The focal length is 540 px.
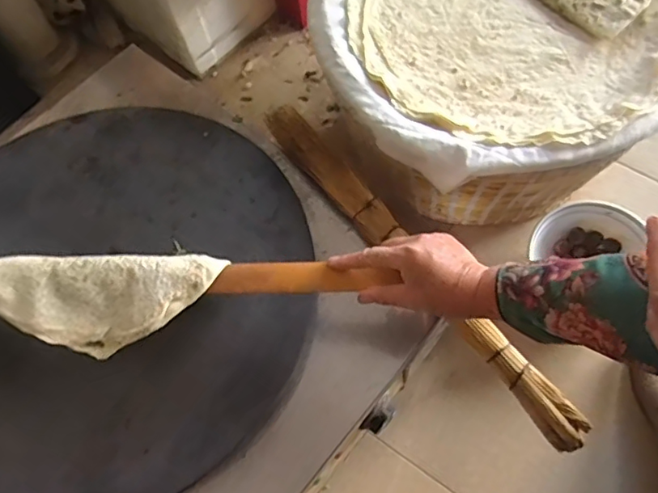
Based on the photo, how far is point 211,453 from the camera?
59.1 centimetres

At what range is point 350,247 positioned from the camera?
2.297 ft

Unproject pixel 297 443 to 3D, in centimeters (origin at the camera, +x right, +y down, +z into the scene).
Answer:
(-3.5, 22.0, 61.1)

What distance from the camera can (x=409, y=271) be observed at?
51.7 cm

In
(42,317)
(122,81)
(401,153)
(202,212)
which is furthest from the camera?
(122,81)

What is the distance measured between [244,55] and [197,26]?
11.9 cm

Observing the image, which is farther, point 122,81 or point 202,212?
point 122,81

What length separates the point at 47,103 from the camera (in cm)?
109.8

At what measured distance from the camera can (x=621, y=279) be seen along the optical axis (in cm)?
41.6

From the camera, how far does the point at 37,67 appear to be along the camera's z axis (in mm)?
1069

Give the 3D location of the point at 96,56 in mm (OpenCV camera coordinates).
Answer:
(-470, -386, 1142)

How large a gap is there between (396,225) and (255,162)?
20.5cm

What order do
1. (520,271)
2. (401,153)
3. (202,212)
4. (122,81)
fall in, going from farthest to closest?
(122,81) > (202,212) > (401,153) > (520,271)

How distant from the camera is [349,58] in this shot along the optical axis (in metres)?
0.68

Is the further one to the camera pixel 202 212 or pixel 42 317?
pixel 202 212

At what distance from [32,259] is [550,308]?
1.706 feet

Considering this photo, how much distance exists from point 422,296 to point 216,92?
27.19 inches

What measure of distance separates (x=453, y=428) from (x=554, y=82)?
48.0cm

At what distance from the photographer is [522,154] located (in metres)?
0.60

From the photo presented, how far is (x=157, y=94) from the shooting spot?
2.757 ft

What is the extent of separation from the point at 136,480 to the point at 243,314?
196 mm

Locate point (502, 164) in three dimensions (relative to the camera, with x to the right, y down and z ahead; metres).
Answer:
(0.193, -0.092, 0.595)

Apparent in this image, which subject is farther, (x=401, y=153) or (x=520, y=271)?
(x=401, y=153)
